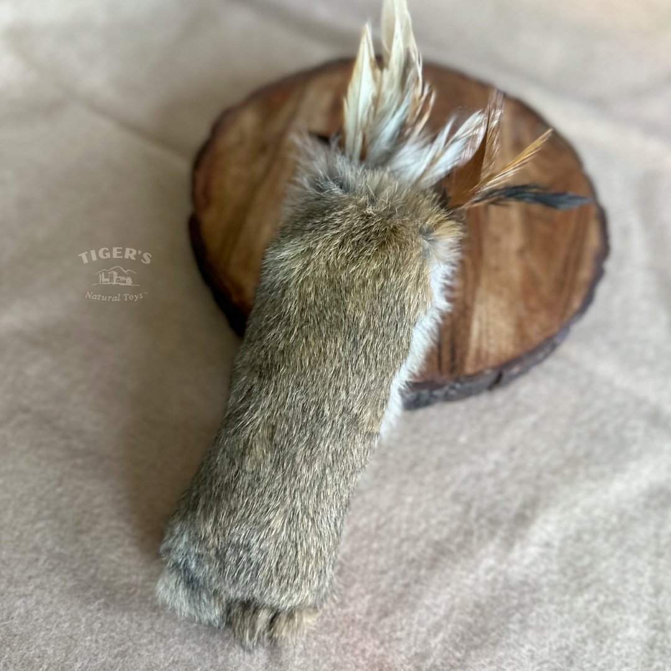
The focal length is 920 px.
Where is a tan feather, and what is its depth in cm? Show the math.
Location: (360, 97)
Edges: (352, 157), (369, 27)
Apparent span = √((369 - 352)² + (157 - 27)²) = 131 px
Real span ≈ 6.1 cm
Distance = focal length · real span / apparent span = 920 · 6.1 / 131 = 42.8 cm
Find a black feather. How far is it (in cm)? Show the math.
Location: (531, 196)
Edges: (471, 201), (590, 200)
Apparent span = √((590 - 471)² + (201 - 200)²) = 119 px
Real span ≈ 5.8 cm
Distance = focal length · real span / apparent span = 920 · 5.8 / 119 = 44.8 cm
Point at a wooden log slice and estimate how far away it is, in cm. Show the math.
Location: (497, 244)
Edges: (199, 153), (592, 294)
Apparent span = √((592 - 199)² + (294 - 153)²) = 418 px
Real span ≈ 23.1 cm
Distance = focal length · real span / apparent span = 920 · 23.1 / 418 = 50.8 cm
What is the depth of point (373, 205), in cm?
40.8
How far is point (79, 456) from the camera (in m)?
0.469
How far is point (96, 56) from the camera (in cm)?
61.8
